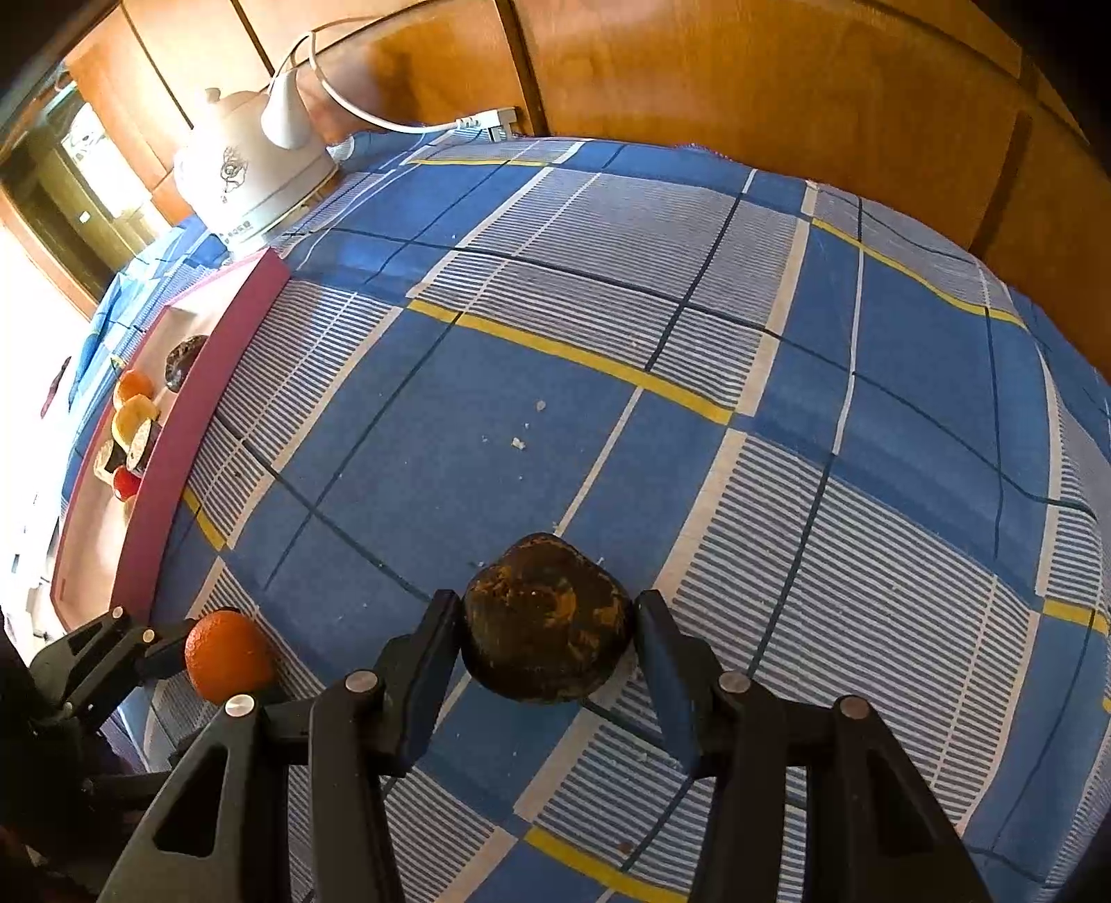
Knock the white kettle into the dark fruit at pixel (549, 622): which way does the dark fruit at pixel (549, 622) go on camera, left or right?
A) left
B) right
B
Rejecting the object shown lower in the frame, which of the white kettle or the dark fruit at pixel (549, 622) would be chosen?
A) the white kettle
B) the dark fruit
A
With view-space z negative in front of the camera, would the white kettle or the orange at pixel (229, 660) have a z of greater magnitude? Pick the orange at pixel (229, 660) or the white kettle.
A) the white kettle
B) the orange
A
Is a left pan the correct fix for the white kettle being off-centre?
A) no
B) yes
B
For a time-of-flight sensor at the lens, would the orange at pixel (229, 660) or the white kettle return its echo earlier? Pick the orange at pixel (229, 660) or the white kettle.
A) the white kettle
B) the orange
B
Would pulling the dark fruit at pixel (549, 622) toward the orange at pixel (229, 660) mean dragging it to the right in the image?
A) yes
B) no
B
